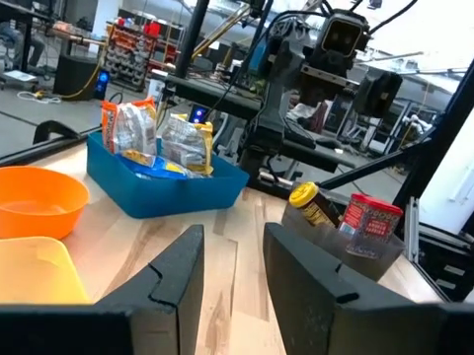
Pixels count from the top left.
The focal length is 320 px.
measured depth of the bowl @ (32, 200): 40.7 cm
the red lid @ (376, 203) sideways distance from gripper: right: 22.8 cm
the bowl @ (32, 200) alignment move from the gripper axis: left: 23.2 cm and down: 10.7 cm
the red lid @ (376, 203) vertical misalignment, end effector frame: down: 12.6 cm
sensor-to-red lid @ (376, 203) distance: 44.4 cm
